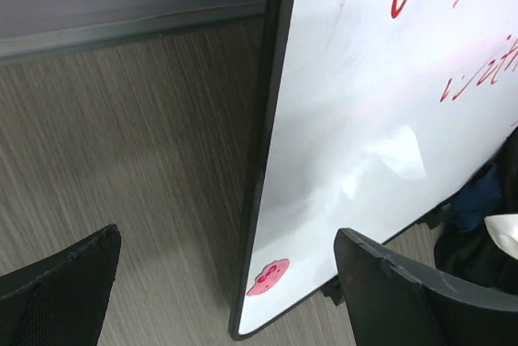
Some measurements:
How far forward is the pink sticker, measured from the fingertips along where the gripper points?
1.1 cm
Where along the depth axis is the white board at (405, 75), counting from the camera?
14.9 cm
